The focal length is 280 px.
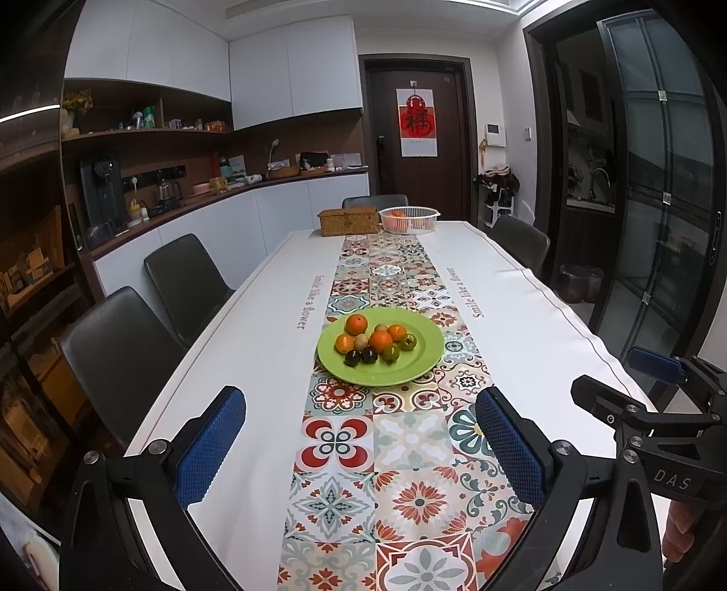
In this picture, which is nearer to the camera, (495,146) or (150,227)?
(150,227)

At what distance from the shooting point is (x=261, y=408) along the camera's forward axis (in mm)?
387

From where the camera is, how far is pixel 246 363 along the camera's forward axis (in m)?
0.49

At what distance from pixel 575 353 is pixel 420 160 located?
7.609 feet

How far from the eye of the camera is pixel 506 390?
37.2 cm

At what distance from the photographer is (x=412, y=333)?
513mm

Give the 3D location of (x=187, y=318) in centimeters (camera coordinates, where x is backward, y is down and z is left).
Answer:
(-98.5, 3.9, 70.2)

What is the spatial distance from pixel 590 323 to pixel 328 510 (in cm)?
176.9

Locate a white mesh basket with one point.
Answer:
(409,219)

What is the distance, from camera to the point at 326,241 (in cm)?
112.5

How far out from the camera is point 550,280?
185.1cm

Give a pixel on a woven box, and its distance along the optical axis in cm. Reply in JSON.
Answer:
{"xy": [348, 222], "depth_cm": 114.6}

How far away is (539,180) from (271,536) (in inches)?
88.35

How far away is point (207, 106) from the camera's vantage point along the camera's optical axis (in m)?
1.44

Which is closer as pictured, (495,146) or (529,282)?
(529,282)

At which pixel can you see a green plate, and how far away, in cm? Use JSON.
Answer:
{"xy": [409, 371], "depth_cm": 41.6}

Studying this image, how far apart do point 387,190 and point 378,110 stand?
0.78m

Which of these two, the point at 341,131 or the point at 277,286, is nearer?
the point at 277,286

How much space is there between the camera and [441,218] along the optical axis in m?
2.50

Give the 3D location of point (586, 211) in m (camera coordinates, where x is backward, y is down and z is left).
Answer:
(-1.607, -0.789, -1.838)
